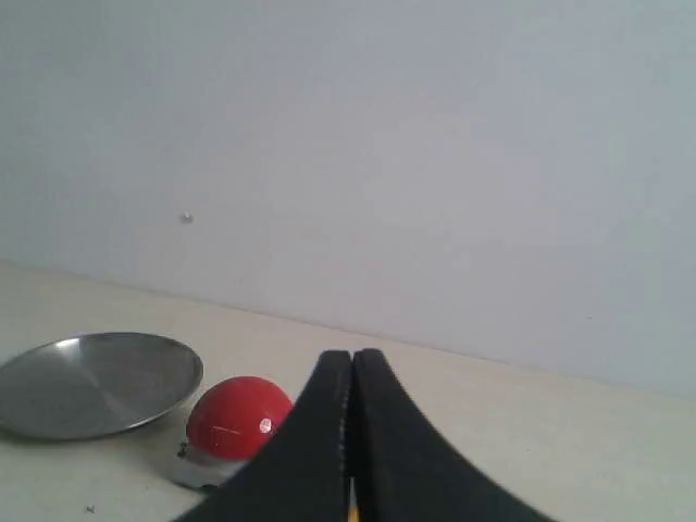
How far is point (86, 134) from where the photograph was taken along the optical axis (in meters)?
0.83

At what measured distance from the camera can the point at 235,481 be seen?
0.07 m

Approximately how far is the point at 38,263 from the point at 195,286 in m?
0.31

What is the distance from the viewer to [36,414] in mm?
512

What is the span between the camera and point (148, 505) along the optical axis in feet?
1.37

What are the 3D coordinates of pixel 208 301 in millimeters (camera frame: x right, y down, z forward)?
(-213, 95, 828)

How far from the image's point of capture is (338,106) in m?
0.69

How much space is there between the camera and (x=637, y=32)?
572mm

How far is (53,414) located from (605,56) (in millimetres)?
673

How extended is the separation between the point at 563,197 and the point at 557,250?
6.5 centimetres

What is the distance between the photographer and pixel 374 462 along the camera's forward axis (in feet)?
0.25

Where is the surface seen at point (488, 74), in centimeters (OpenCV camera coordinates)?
(16.6, -19.4, 62.9)

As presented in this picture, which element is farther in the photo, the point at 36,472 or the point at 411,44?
the point at 411,44

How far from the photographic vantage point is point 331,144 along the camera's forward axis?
70.9 centimetres

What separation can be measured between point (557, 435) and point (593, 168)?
0.30m

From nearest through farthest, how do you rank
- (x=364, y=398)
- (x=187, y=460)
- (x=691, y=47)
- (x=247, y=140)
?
(x=364, y=398)
(x=187, y=460)
(x=691, y=47)
(x=247, y=140)

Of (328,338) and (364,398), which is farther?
(328,338)

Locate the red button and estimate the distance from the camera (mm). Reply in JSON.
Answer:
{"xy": [234, 420], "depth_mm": 427}
